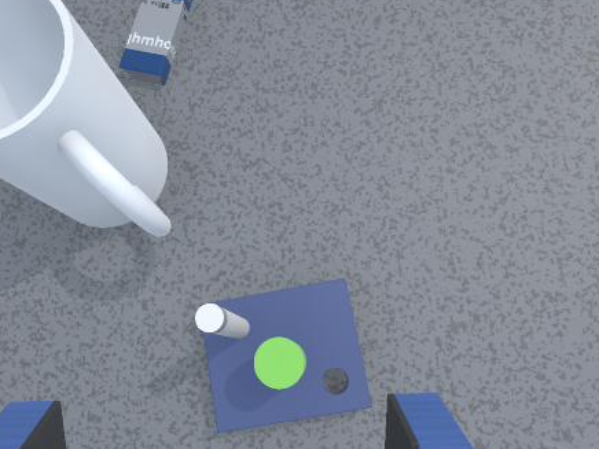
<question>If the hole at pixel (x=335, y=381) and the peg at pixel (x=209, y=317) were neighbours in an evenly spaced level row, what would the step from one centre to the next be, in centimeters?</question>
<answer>5.0</answer>
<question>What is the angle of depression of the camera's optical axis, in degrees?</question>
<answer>75</answer>
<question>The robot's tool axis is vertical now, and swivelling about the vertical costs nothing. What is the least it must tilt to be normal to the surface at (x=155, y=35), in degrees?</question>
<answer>0</answer>
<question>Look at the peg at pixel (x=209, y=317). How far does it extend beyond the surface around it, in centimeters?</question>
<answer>6.7</answer>
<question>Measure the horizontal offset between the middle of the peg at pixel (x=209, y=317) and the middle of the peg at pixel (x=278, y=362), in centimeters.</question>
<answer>2.6</answer>
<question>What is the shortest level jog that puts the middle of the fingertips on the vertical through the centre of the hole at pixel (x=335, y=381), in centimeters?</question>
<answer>3.5</answer>
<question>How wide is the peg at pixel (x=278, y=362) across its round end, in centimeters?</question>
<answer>2.0</answer>
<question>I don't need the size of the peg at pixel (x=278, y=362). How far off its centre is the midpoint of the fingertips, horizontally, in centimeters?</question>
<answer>2.1</answer>
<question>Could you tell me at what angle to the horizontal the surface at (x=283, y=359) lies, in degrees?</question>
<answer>0</answer>
